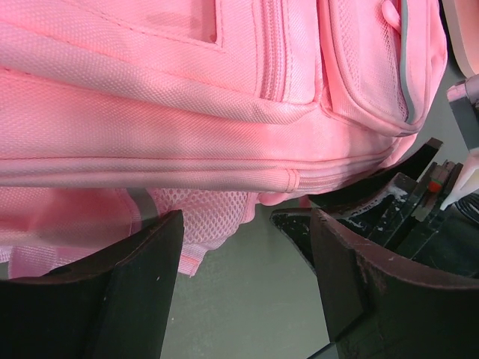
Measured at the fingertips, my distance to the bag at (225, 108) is fifty-nine millimetres.
